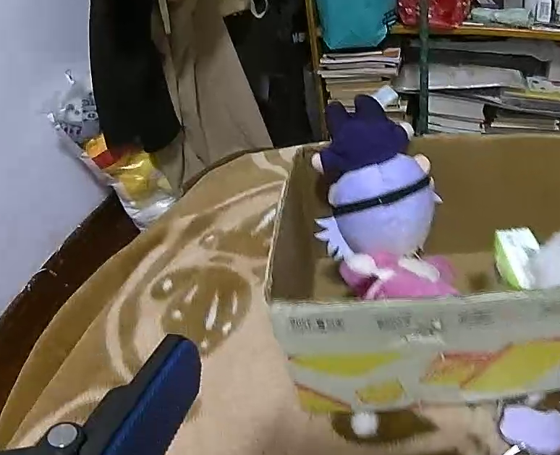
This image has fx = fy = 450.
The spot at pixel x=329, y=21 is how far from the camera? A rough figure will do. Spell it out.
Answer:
ninety-four centimetres
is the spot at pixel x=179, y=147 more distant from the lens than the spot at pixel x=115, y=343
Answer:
yes
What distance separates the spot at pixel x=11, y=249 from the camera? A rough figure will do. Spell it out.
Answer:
ninety-nine centimetres
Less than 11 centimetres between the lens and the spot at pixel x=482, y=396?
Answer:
no
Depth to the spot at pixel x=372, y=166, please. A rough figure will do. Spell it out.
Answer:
twenty-seven centimetres
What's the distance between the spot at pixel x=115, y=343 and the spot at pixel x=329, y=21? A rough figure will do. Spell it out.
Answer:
eighty-four centimetres
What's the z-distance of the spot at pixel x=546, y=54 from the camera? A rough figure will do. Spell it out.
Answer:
ninety centimetres
